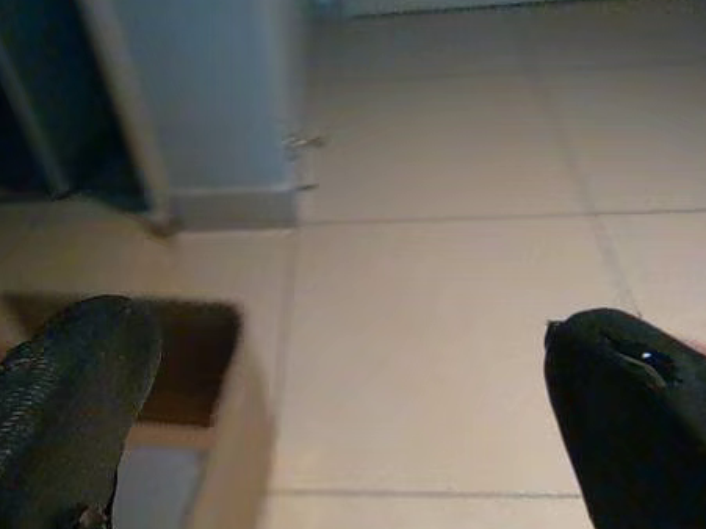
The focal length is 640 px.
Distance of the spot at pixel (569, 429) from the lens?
~9.5 cm.
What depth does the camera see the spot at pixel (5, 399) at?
~6.3 cm.
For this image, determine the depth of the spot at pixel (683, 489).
~6.9 cm.
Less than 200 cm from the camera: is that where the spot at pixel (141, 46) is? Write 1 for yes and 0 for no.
1
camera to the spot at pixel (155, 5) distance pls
~91.1 cm.
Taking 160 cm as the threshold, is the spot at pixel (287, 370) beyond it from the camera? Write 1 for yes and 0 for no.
0
